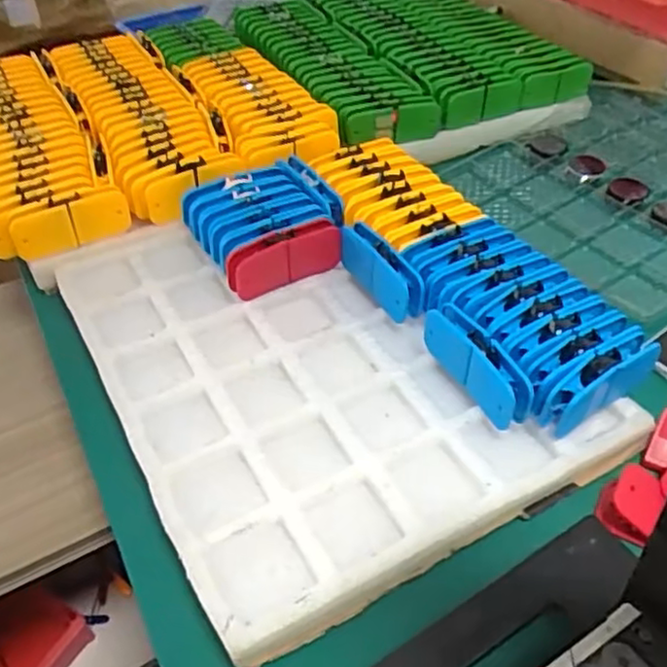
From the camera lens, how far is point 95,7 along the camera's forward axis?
1.691 m

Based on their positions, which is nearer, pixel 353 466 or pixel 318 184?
pixel 353 466

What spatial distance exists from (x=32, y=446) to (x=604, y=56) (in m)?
0.935

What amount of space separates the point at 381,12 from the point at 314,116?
33.3 cm

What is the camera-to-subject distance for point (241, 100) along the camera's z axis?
0.821 m

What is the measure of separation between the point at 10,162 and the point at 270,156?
0.266 m

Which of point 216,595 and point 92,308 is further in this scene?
point 92,308

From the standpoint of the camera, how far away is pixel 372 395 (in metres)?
0.553

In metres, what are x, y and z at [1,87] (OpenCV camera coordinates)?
(-0.398, -0.295, 0.827)

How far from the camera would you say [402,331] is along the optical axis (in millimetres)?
615

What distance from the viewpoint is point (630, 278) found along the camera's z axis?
2.303 feet

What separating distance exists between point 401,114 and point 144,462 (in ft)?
1.722

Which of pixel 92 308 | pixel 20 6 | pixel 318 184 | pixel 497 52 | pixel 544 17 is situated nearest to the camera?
pixel 92 308

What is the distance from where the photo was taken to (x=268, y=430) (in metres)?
0.526

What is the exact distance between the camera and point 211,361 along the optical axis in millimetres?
580

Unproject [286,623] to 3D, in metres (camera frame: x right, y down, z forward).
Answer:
(-0.028, 0.173, 0.410)

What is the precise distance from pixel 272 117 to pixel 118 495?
18.75 inches

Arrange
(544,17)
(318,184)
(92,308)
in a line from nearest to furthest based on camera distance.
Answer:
(92,308) → (318,184) → (544,17)

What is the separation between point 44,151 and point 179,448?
1.317 ft

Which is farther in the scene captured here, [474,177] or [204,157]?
[474,177]

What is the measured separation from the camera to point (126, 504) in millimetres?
498

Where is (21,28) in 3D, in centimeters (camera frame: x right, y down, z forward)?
(-70.3, -68.7, 155.5)

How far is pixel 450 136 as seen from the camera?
0.839 m
